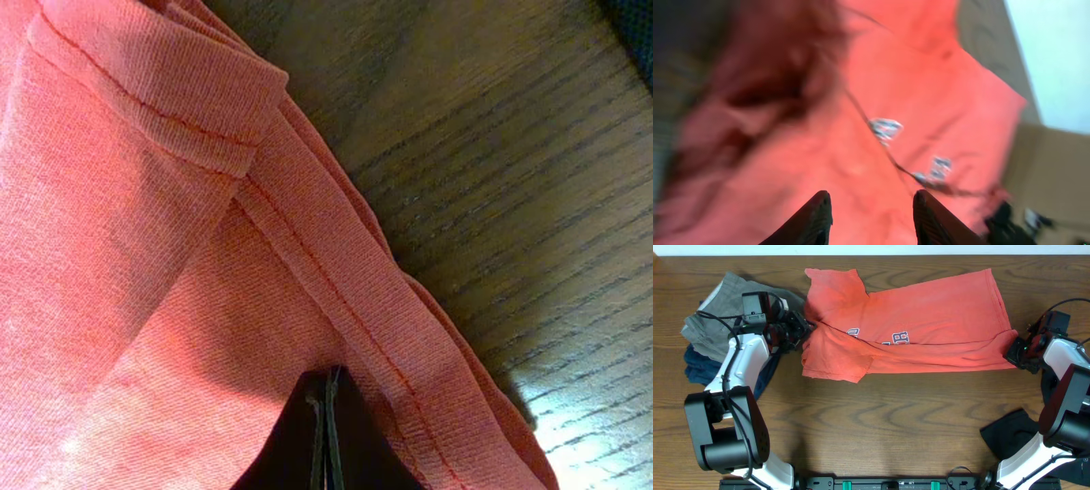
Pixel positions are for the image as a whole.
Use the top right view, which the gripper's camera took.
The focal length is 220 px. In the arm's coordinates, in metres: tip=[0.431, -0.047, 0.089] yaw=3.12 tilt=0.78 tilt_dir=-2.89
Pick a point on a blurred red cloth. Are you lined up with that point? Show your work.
Blurred red cloth: pixel (857, 149)
Where the gripper would land if lowered straight down: (780, 141)
Error right in the image: about 0.075 m
Error up in the image: about -0.025 m
Image right, in the arm's axes = (cos(yaw), sin(yaw)) = (cos(3.12), sin(3.12)) = (-1.000, 0.022)
Image up, in the arm's axes = (-sin(yaw), cos(yaw)) = (-0.022, -1.000)
Move = error right * image right + error up * image up = 0.075 * (-1.000, 0.022) + (-0.025) * (-0.022, -1.000) = (-0.074, 0.027) m
Goal = tip + move = (0.431, -0.047) + (-0.074, 0.027) = (0.357, -0.020) m
Length of the move = sqrt((-0.074)^2 + 0.027^2) = 0.079 m
Lined up (within 0.02 m)? 0.079 >= 0.02, so no
